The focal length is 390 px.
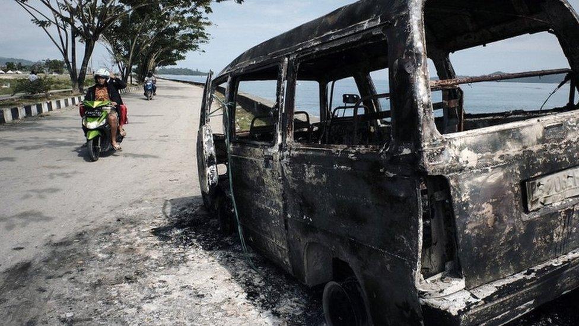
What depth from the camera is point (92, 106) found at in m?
7.80

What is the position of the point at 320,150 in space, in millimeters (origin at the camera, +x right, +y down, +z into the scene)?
(182, -74, 2338)

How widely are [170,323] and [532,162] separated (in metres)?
2.38

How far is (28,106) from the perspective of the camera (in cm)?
1380

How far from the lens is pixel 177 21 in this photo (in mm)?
35562

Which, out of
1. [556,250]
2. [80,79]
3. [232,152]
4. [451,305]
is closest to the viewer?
[451,305]

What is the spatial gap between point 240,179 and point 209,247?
932mm

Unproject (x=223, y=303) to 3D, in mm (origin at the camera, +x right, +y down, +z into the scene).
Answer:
(-484, 1034, 2895)

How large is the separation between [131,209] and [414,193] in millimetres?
4265

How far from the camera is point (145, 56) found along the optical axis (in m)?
50.1

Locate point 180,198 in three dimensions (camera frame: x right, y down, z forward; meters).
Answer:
(-1.55, 0.50, 5.57)

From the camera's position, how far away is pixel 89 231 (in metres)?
4.32

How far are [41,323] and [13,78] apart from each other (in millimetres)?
52485

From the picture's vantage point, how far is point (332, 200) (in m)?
2.25

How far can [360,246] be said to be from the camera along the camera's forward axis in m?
2.07

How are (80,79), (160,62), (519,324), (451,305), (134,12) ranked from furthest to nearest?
(160,62), (134,12), (80,79), (519,324), (451,305)

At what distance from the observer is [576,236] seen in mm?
2104

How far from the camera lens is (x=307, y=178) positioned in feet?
7.99

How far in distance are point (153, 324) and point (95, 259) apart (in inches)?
53.9

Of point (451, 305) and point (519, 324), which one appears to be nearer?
point (451, 305)

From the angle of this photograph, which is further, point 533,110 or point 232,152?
point 232,152

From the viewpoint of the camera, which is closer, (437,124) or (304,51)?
(304,51)

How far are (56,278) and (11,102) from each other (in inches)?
632
